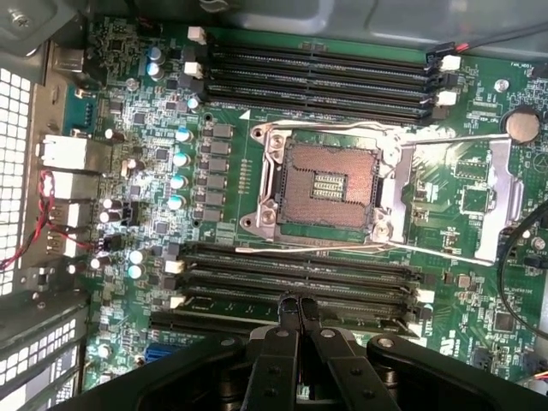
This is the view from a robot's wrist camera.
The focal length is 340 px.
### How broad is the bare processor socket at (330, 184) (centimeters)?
5.6 cm

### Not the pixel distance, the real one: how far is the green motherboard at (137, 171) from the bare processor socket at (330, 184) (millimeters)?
121 mm

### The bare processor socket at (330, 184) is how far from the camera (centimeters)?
20.8 cm

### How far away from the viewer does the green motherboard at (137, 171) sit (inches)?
8.3 in

